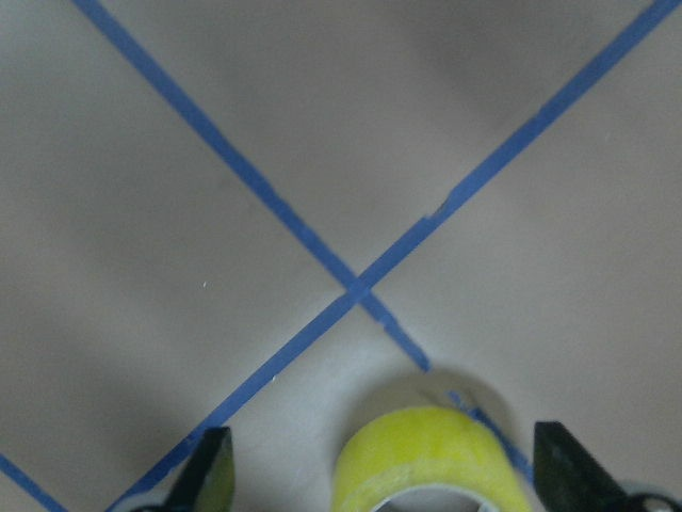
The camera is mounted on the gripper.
For pixel <569, 494> and pixel <556, 257>, whose distance to the camera is larger? Tell me briefly.
Pixel <556, 257>, by depth.
Please determine how far apart pixel <290, 472> and pixel <86, 357> are. A rough figure will do. Tell me briefly.
The distance is about 140 millimeters.
Distance from camera: which is greater, pixel <5, 152> or pixel <290, 472>? Tell me briefly.
Pixel <290, 472> sits farther back.
Let me know the depth of pixel <96, 243>. A rough figure will do. Tell me briefly.
Roughly 273 millimeters from the viewpoint.
What's the 3D distance pixel <569, 494> to pixel <96, 243>? A rough figure will do. Tell me briefly.
Estimated: 253 millimeters.
